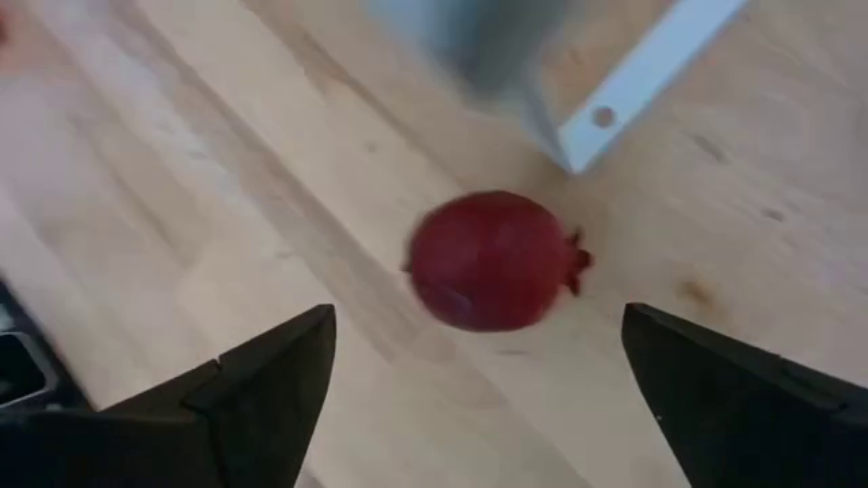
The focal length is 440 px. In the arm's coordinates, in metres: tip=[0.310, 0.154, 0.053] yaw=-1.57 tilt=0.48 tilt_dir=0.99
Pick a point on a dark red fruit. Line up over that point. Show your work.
Dark red fruit: at (495, 258)
Going straight down, the gripper lands at: (492, 314)
Offset right in the picture ≈ 0.001 m
Offset up in the picture ≈ 0.016 m
Picture right, in the arm's axes = (cos(yaw), sin(yaw)) = (cos(-1.57), sin(-1.57)) = (0.001, -1.000)
Picture up, in the arm's axes = (-sin(yaw), cos(yaw)) = (1.000, 0.001)
Move = offset right * picture right + offset up * picture up = 0.001 * (0.001, -1.000) + 0.016 * (1.000, 0.001) = (0.016, -0.001) m
Goal = tip + move = (0.310, 0.154) + (0.016, -0.001) = (0.326, 0.153) m
Length of the move = sqrt(0.016^2 + (-0.001)^2) = 0.016 m
Lined up before the move (within 0.02 m)? 0.016 < 0.02, so yes
